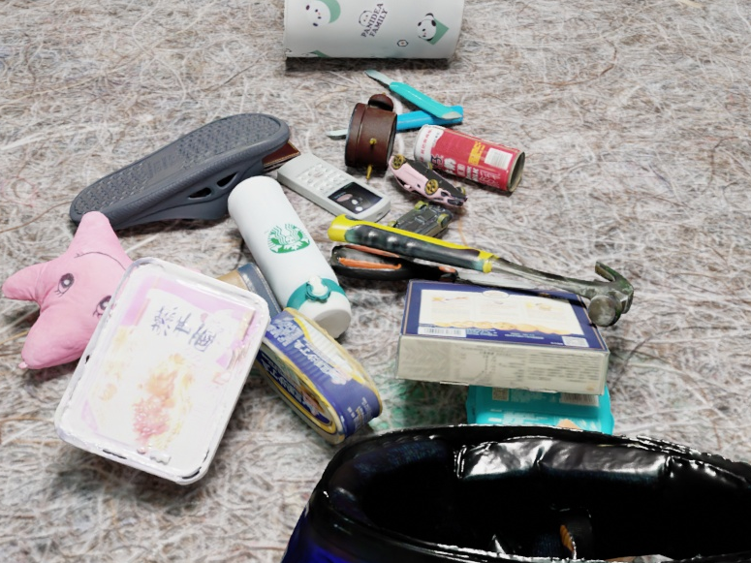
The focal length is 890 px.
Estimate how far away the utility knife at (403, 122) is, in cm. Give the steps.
Edge pixels: (327, 134), (462, 118)
Real size across the line of sight ≈ 18.4 cm
Size in pixels = √((462 − 327)² + (134 − 118)²) = 136 px
Depth = focal length × real size ÷ size in pixels = 890 × 18.4 ÷ 136 = 120.4 cm
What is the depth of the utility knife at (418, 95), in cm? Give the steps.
Edge pixels: (365, 73), (463, 114)
Real size across the line of sight ≈ 15.0 cm
Size in pixels = √((463 − 365)² + (114 − 73)²) = 106 px
Depth = focal length × real size ÷ size in pixels = 890 × 15.0 ÷ 106 = 125.9 cm
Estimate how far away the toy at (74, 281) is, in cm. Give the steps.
Edge pixels: (21, 350), (131, 259)
Real size across the line of sight ≈ 14.0 cm
Size in pixels = √((131 − 21)² + (350 − 259)²) = 143 px
Depth = focal length × real size ÷ size in pixels = 890 × 14.0 ÷ 143 = 87.1 cm
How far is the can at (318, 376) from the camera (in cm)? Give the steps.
Edge pixels: (267, 325), (367, 425)
Real size across the line of sight ≈ 13.0 cm
Size in pixels = √((367 − 267)² + (425 − 325)²) = 141 px
Depth = focal length × real size ÷ size in pixels = 890 × 13.0 ÷ 141 = 82.1 cm
